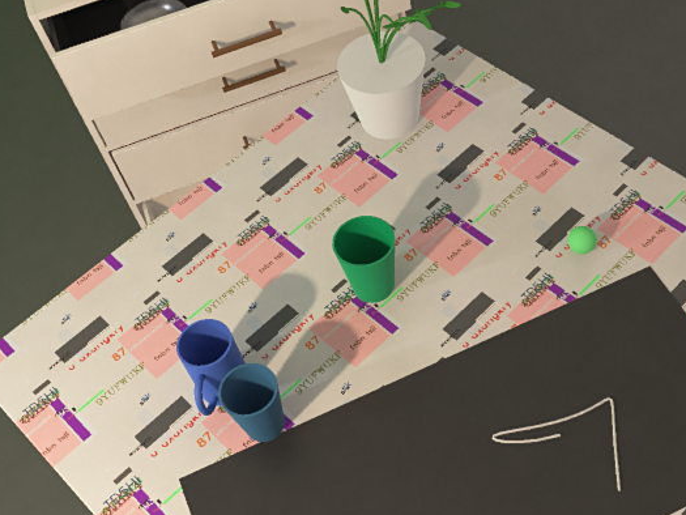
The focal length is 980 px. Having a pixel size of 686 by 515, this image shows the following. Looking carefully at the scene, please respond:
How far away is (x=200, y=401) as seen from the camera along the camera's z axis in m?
1.242

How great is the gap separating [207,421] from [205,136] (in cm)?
82.2

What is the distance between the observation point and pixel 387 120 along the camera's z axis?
1.507m

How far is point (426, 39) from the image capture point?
1670mm

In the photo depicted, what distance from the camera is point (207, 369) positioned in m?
1.240

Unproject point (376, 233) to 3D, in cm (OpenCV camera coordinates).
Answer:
(4.7, -3.3, 135.0)

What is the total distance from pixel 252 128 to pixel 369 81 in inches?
23.33

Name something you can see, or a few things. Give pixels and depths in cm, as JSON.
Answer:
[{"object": "cup", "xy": [250, 398], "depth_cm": 128.3}, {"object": "ball", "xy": [582, 239], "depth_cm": 134.2}]

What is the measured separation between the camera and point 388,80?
4.781 feet

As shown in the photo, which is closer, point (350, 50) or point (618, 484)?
point (618, 484)

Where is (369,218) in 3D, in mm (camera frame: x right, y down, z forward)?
(35, -52, 1333)

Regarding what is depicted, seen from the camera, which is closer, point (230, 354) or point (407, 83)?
point (230, 354)

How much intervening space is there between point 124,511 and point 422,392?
1.336ft

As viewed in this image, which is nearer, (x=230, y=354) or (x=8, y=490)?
(x=230, y=354)

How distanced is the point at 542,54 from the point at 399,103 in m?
1.270

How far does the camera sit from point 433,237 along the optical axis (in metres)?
1.428

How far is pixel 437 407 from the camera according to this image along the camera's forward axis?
126.8 centimetres

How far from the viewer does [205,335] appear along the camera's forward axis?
130.2cm
